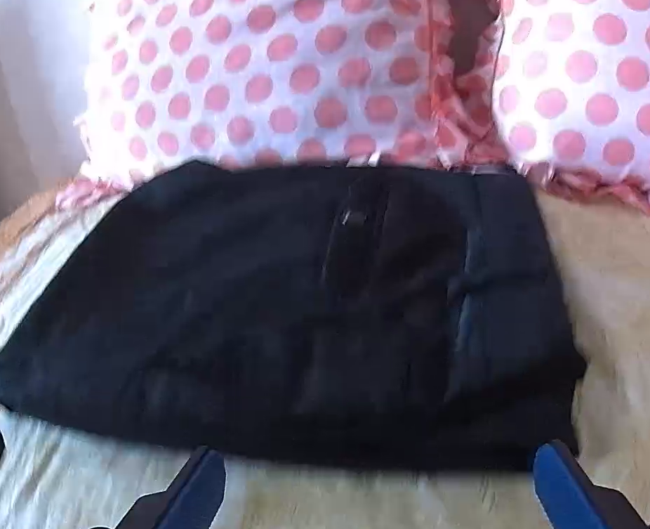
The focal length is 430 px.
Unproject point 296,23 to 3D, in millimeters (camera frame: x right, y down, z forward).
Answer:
(-32, -225, 359)

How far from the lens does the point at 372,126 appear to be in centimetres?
37.6

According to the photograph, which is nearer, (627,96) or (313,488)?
(313,488)

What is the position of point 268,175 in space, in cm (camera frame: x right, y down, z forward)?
(-4.4, -6.8, 32.6)

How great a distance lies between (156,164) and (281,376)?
364 millimetres

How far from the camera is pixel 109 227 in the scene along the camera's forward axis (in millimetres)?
304

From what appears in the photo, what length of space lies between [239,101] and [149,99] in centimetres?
11.2

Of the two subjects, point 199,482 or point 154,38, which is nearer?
point 199,482

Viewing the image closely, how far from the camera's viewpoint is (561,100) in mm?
312

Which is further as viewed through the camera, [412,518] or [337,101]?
[337,101]

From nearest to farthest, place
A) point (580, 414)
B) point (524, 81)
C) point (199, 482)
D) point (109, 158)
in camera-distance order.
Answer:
point (199, 482)
point (580, 414)
point (524, 81)
point (109, 158)

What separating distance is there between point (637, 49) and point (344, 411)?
350mm

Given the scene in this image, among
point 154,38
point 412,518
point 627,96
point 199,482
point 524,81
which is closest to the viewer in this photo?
point 199,482

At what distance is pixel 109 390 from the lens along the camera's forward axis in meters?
0.173

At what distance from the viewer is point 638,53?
0.252m

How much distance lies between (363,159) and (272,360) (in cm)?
25.0

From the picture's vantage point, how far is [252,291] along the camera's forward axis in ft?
0.718

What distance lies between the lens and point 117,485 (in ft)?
0.536

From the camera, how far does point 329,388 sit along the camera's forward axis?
0.156 m

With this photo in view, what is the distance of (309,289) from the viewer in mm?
214

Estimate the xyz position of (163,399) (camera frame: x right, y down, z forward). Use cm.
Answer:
(-6.8, 5.3, 16.5)

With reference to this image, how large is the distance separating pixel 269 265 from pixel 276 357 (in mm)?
70

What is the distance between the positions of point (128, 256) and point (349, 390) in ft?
0.639
